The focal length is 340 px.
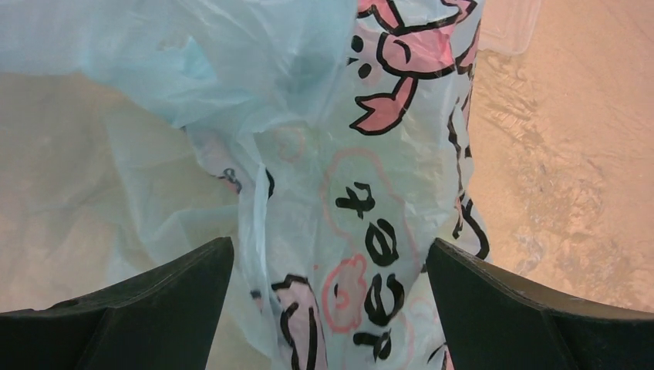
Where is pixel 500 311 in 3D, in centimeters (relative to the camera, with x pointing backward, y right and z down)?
(-8.4, 4.2, 3.1)

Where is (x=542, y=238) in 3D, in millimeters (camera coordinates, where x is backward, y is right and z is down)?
(-272, 171, 40)

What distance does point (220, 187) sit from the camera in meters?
0.22

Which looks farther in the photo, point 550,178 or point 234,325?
point 550,178

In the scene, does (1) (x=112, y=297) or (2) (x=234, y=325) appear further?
(2) (x=234, y=325)

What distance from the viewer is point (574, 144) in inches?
11.14

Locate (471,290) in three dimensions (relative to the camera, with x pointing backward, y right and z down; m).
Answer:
(-0.101, 0.042, 0.031)

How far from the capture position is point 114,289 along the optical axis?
84 millimetres

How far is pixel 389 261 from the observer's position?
13.8cm

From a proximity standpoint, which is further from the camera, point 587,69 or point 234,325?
point 587,69

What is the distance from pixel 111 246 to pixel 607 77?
41.6cm

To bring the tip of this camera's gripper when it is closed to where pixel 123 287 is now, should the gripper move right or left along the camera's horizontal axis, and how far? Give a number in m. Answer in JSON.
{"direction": "left", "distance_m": 0.054}

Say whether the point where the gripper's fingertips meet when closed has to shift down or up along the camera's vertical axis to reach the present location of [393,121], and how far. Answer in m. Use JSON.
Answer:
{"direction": "up", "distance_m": 0.052}

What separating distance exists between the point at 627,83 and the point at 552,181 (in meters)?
0.12

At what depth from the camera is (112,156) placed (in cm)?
21.3

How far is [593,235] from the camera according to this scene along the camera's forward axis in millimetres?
282

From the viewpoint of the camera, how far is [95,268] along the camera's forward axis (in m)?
0.21

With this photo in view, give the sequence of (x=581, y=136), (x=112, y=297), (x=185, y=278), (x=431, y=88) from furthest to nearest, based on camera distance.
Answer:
(x=581, y=136) → (x=431, y=88) → (x=185, y=278) → (x=112, y=297)

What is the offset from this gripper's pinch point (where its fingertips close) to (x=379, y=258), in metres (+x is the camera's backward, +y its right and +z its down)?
(0.009, 0.021, 0.003)

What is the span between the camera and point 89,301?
7.5 centimetres

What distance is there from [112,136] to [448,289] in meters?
0.22

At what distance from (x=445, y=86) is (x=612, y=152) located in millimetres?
267

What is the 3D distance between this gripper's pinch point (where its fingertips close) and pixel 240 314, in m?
0.10

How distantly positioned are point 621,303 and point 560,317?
31.0cm

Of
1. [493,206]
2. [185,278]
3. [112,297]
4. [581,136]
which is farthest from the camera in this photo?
[581,136]

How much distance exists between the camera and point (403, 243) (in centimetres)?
13.4

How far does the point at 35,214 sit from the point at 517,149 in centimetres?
34.4
